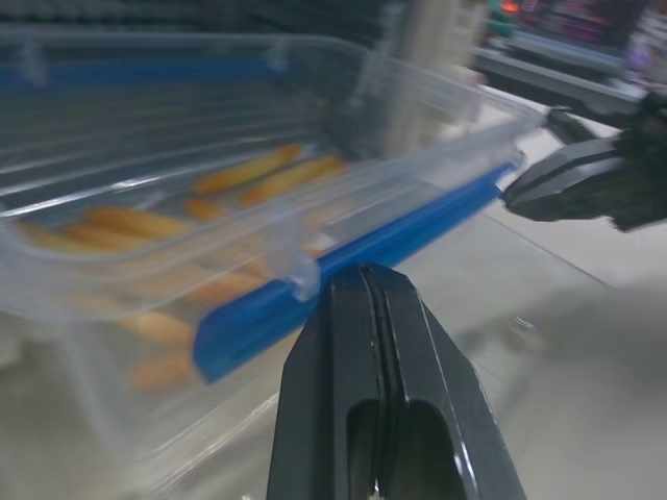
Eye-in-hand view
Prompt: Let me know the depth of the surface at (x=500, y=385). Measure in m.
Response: ~0.192 m.

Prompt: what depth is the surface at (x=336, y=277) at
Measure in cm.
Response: ~7.9 cm.

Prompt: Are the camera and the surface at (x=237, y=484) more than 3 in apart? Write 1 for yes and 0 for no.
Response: 1

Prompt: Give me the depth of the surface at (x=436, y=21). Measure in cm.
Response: ~23.1 cm.

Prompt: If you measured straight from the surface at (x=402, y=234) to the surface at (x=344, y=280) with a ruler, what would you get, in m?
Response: ~0.053 m.

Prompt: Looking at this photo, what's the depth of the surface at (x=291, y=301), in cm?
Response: ~9.6 cm.

